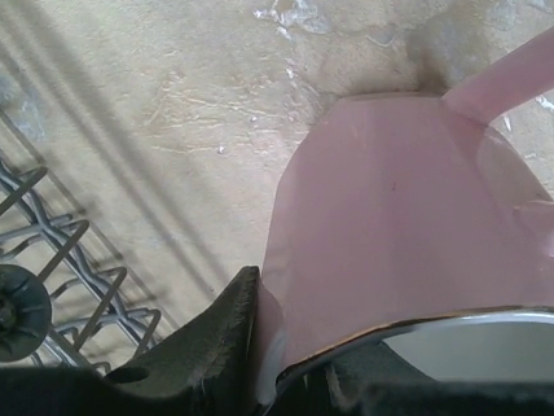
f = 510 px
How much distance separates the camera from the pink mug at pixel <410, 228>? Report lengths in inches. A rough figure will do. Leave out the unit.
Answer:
4
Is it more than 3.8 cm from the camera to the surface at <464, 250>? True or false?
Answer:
true
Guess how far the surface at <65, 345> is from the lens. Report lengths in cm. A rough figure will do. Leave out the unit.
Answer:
29
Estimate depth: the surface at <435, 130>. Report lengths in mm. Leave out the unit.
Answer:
125
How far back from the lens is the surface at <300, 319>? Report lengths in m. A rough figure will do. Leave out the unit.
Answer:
0.09
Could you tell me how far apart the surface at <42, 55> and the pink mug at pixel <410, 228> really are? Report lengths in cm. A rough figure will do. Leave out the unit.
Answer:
16
